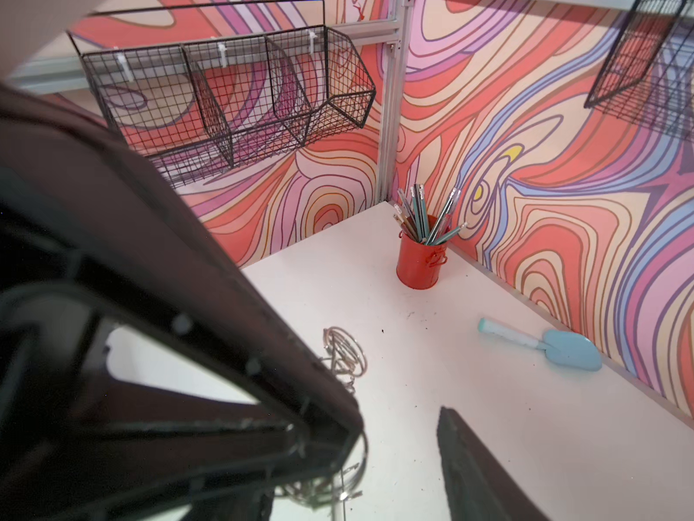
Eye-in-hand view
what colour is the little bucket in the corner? Red
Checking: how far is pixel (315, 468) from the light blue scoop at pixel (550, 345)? Straight line: 22.9 in.
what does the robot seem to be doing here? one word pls Grasping
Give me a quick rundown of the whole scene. A dark gripper reaches over a white tabletop, with a tangle of thin metal wire or rings at its tip. Further back are a small pail holding slim brush- or pen-like tools and a scoop-shaped tool lying flat. Wire mesh baskets hang above, in front of walls covered in a swirly, multicoloured pattern.
